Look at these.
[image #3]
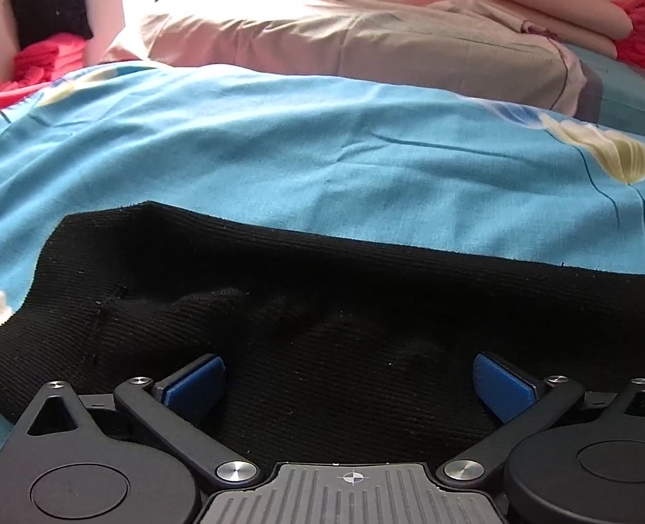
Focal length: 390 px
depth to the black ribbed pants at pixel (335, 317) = 151 millimeters.
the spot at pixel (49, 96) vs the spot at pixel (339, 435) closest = The spot at pixel (339, 435).
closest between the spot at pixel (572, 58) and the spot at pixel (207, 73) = The spot at pixel (207, 73).
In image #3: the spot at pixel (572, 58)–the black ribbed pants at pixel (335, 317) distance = 804 millimeters.
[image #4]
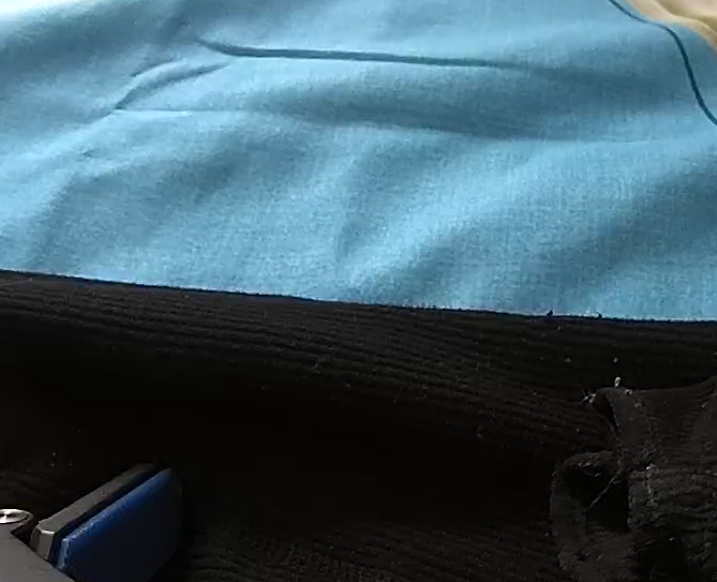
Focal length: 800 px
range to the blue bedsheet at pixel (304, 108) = 226 millimeters.
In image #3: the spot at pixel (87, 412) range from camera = 78 millimeters.
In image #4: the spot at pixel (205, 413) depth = 147 millimeters.
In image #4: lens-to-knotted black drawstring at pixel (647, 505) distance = 122 millimeters.
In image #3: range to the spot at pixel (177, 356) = 137 millimeters.
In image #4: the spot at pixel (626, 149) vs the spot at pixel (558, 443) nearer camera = The spot at pixel (558, 443).
